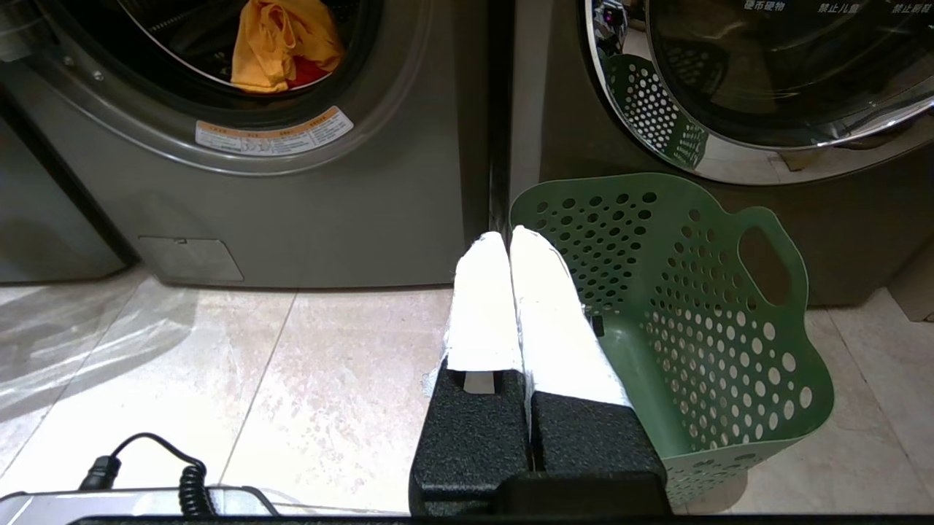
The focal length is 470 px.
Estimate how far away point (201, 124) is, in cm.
70.7
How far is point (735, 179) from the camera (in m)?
0.649
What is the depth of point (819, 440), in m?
0.734
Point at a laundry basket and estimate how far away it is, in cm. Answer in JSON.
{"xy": [700, 306], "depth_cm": 66.7}
